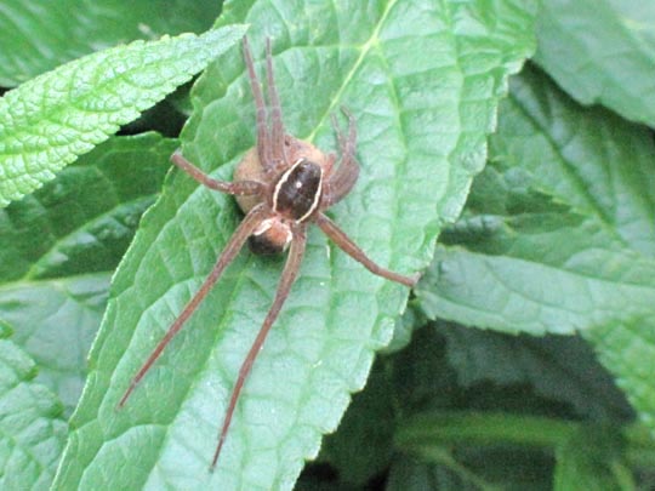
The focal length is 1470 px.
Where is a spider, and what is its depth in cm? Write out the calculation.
Position in the image: (274, 216)
Endpoints: (212, 467), (267, 41)
Span in the image = sqrt((267 - 212)^2 + (467 - 41)^2) = 430 px
Actual span ≈ 5.6 cm
Distance = focal length * actual span / span in the image = 1470 * 5.6 / 430 = 19.1 cm
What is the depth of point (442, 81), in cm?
19.3
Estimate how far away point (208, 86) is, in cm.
18.2
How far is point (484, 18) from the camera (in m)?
0.198
